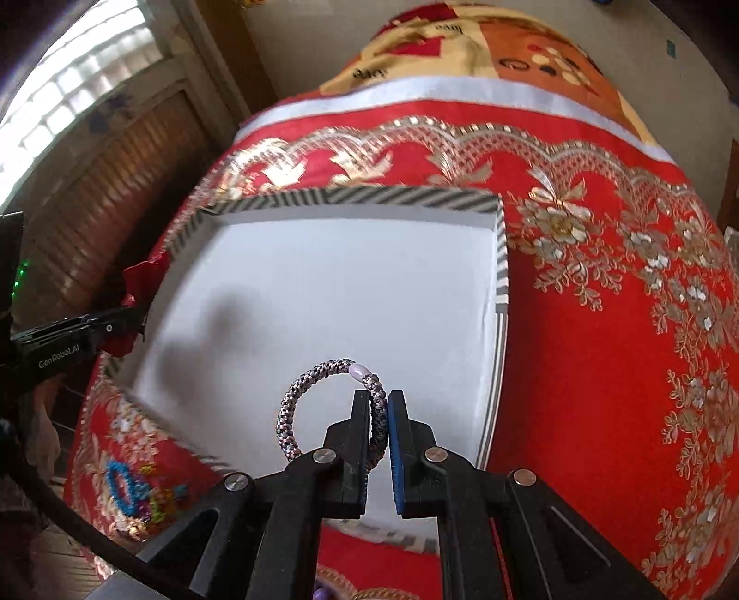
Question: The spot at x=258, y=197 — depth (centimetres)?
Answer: 24.9 cm

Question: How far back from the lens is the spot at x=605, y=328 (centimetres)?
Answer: 15.2 cm

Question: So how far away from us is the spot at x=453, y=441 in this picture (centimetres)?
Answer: 14.4 cm

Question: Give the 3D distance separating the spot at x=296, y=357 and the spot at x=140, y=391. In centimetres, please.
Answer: 18.7 cm

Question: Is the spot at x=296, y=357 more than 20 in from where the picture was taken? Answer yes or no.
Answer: No

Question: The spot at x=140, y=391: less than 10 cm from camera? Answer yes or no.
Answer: No

